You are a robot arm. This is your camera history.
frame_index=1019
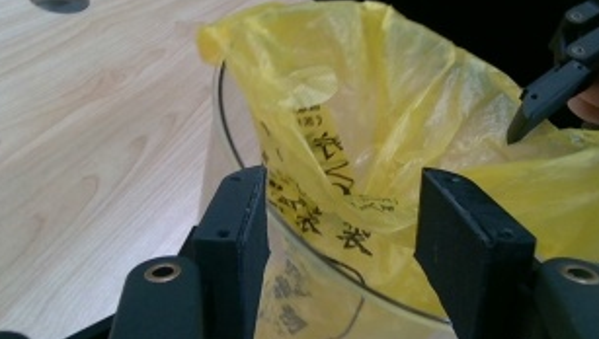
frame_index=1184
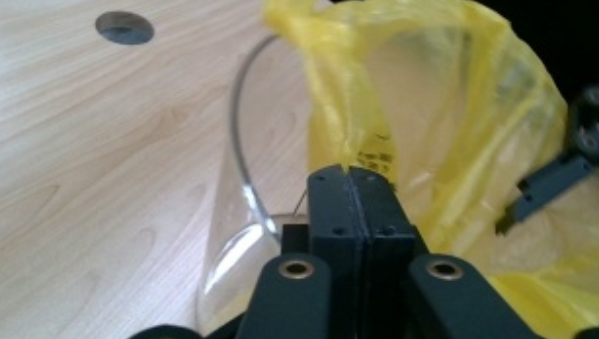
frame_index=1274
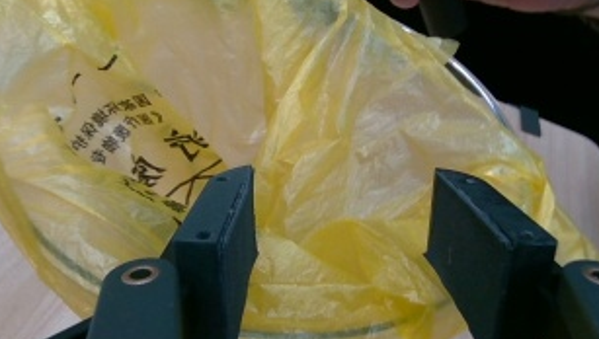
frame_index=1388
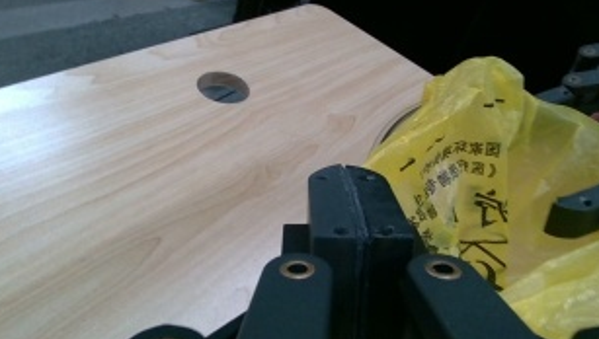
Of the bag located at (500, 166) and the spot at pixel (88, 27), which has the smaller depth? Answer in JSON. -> {"answer": "bag located at (500, 166)"}
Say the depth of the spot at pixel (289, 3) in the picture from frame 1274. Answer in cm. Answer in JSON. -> {"answer_cm": 18.4}
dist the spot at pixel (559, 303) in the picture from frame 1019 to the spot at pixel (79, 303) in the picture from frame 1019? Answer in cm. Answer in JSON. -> {"answer_cm": 24.1}
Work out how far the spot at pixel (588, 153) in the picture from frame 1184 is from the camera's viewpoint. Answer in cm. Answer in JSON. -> {"answer_cm": 16.4}
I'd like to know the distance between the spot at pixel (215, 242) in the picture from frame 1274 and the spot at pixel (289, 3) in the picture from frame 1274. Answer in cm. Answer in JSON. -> {"answer_cm": 14.1}
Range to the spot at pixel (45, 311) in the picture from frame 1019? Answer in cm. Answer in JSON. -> {"answer_cm": 22.5}
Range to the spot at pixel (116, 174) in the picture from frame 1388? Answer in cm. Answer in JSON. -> {"answer_cm": 30.0}
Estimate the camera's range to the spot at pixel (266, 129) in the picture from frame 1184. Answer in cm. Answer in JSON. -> {"answer_cm": 35.8}
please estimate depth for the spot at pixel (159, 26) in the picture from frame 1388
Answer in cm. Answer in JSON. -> {"answer_cm": 167.0}
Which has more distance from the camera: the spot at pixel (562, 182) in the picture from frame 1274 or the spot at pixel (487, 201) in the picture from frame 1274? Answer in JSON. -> {"answer": "spot at pixel (562, 182) in the picture from frame 1274"}
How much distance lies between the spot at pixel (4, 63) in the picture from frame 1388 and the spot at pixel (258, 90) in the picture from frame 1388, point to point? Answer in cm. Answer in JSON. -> {"answer_cm": 125.4}
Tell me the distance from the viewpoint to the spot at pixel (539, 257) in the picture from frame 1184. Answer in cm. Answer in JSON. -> {"answer_cm": 17.4}
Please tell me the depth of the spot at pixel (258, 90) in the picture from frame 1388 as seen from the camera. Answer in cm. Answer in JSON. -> {"answer_cm": 41.3}
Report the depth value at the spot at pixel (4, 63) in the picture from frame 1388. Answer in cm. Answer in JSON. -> {"answer_cm": 129.7}
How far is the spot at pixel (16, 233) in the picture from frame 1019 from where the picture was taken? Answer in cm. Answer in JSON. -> {"answer_cm": 24.6}
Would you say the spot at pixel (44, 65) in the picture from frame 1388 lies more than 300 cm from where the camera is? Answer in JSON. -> {"answer": false}
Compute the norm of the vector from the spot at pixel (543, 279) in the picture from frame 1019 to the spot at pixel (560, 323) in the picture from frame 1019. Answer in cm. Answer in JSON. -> {"answer_cm": 0.9}
